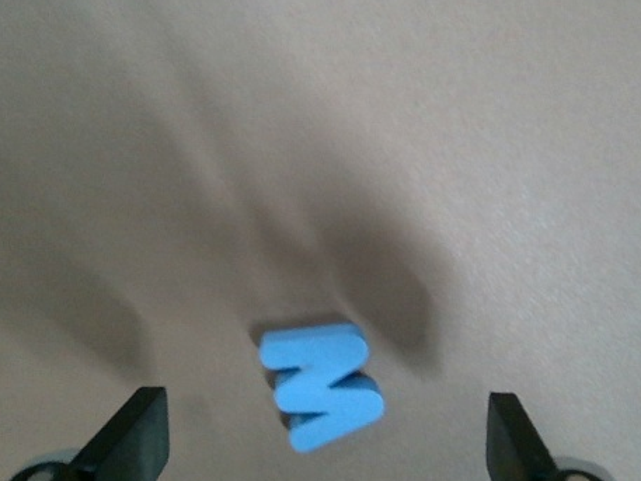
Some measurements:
Along the camera's viewing axis, the blue letter is six inches out.
